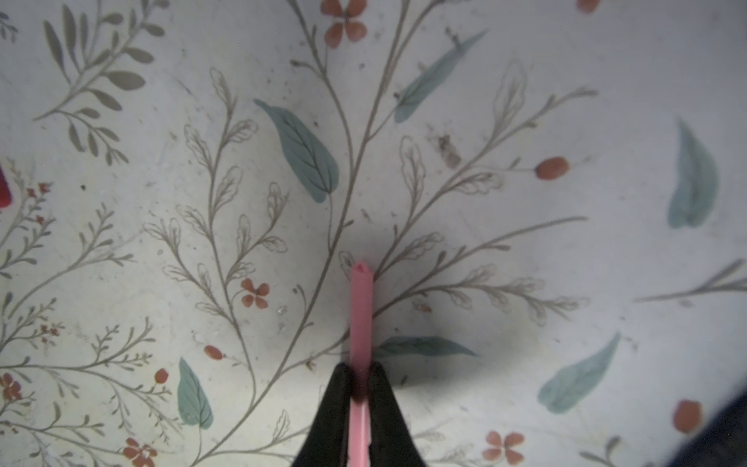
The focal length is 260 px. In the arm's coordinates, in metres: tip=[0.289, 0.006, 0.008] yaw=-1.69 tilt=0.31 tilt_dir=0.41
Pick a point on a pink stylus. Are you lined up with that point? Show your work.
Pink stylus: at (360, 315)
Going straight down, the gripper lands at: (364, 375)
Error right in the picture ≈ -0.001 m
Error up in the picture ≈ 0.024 m
Picture right, in the arm's axes = (cos(yaw), sin(yaw)) = (cos(-1.69), sin(-1.69)) = (-0.119, -0.993)
Picture up, in the arm's axes = (-sin(yaw), cos(yaw)) = (0.993, -0.119)
Move = error right × picture right + error up × picture up = -0.001 × (-0.119, -0.993) + 0.024 × (0.993, -0.119) = (0.024, -0.002) m
Target = tip + move = (0.289, 0.006) + (0.024, -0.002) = (0.313, 0.004) m
Distance to move = √(0.024² + (-0.002)²) = 0.024 m
Lined up (within 0.02 m)? 0.024 ≥ 0.02, so no
